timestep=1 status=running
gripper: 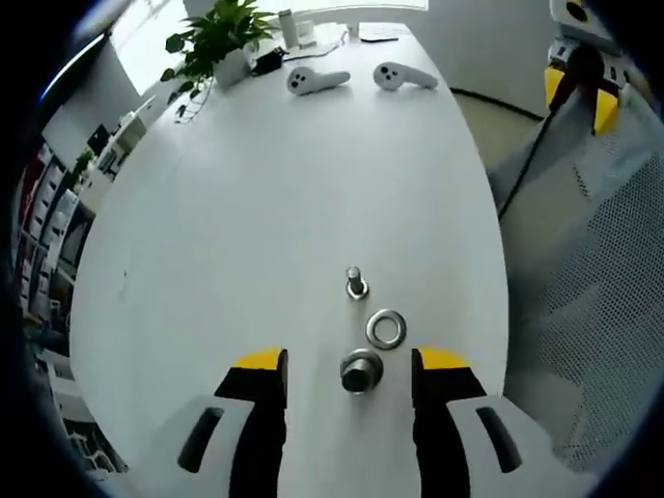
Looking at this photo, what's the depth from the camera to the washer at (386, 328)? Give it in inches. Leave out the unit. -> 7.5
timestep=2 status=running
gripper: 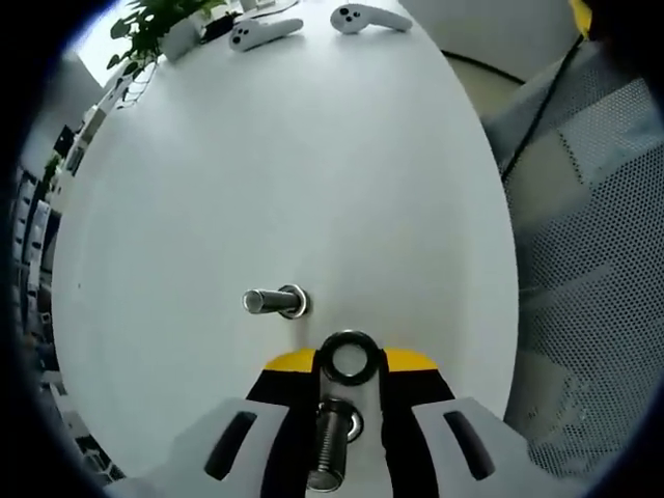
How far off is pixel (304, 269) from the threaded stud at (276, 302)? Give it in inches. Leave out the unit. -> 2.0
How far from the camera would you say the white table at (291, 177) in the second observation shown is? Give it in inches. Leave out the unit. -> 6.1
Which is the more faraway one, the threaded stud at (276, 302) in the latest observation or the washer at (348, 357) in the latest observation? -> washer
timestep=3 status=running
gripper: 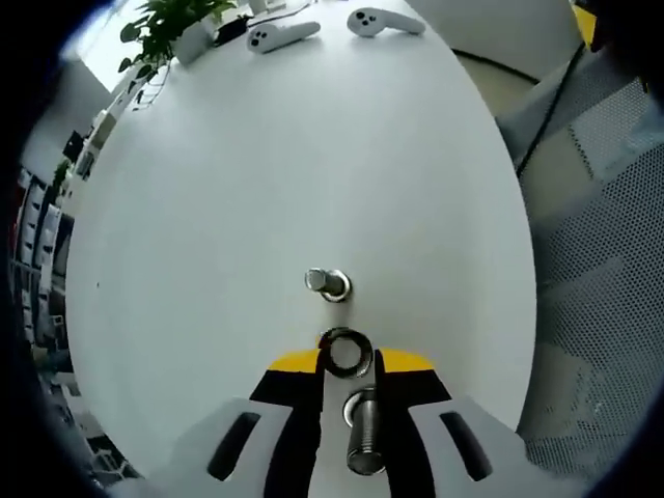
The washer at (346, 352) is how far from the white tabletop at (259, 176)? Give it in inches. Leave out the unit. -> 6.3
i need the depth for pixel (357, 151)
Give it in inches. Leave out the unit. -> 6.7
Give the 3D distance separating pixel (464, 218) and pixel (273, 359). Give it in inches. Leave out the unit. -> 7.0
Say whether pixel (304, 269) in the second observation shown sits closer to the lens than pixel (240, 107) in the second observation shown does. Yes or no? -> yes
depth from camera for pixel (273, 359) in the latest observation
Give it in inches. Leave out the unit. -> 5.6
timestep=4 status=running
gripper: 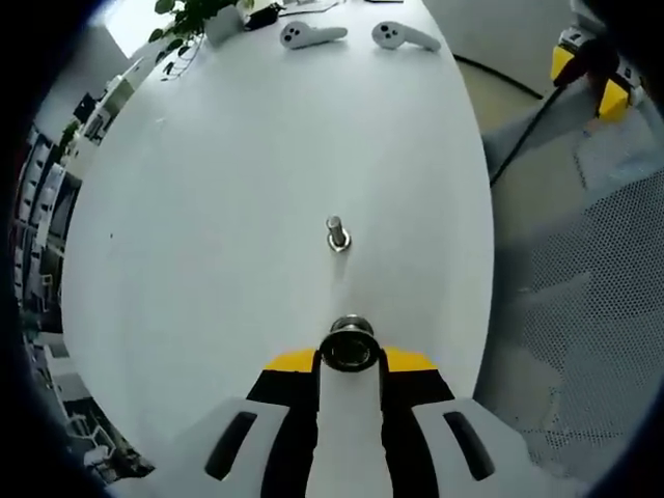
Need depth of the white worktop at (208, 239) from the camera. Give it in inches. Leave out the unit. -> 8.3
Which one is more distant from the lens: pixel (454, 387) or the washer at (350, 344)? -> pixel (454, 387)
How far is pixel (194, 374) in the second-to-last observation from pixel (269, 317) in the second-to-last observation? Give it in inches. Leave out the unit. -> 4.3
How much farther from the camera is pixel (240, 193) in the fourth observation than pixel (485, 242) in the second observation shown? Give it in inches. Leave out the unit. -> 3.3
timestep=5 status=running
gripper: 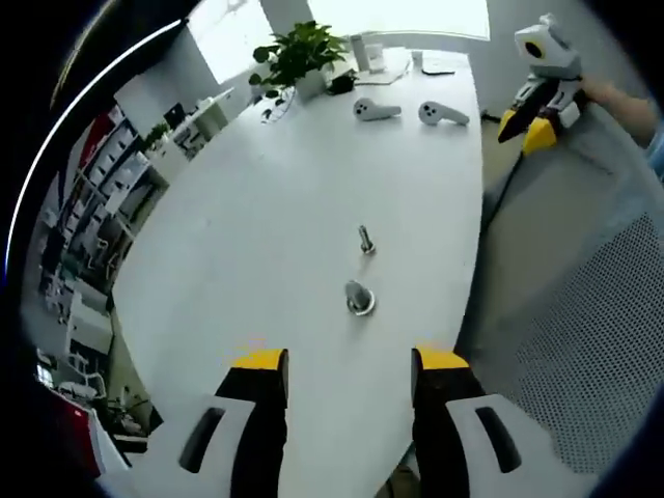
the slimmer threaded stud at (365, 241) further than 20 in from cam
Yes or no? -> no
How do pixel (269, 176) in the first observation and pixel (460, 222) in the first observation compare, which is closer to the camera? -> pixel (460, 222) in the first observation
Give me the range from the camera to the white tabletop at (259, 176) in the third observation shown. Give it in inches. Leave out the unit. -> 6.9
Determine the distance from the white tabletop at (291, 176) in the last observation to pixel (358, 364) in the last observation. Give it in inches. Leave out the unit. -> 16.3
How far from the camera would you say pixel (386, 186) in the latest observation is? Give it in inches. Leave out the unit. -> 15.3
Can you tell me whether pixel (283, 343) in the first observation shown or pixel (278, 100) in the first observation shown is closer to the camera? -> pixel (283, 343) in the first observation shown
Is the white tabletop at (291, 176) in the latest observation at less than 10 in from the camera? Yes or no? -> no
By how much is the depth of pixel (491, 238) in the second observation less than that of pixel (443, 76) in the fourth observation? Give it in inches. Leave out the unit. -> 4.4
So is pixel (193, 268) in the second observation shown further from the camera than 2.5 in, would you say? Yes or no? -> yes
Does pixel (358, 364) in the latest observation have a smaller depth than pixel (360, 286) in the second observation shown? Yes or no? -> no
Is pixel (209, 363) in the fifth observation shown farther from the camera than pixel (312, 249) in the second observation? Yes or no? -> yes
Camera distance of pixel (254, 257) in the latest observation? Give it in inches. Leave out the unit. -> 15.1
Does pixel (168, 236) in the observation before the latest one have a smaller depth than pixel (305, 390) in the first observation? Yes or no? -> no
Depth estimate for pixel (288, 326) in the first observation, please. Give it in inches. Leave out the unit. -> 7.9
